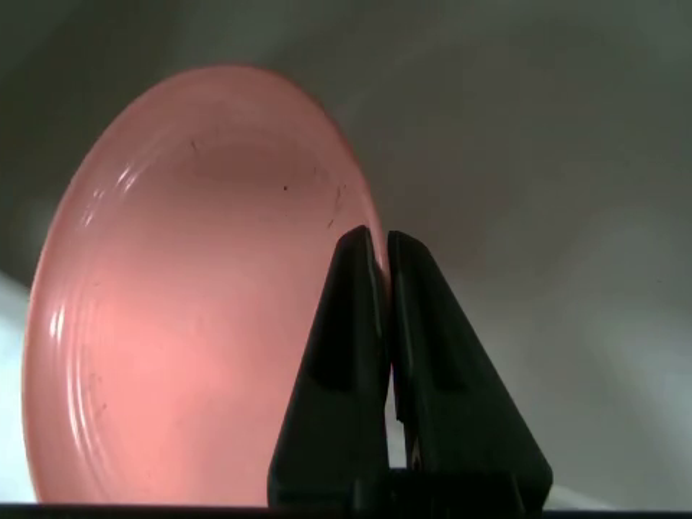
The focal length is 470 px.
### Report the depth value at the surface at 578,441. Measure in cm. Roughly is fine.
Roughly 19 cm

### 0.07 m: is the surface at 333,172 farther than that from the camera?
Yes

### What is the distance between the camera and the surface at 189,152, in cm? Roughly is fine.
Roughly 17 cm

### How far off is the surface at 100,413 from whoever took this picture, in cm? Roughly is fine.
Roughly 18 cm

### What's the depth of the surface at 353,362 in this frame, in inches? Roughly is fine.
Roughly 3 in

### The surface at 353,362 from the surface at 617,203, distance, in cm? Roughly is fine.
Roughly 20 cm

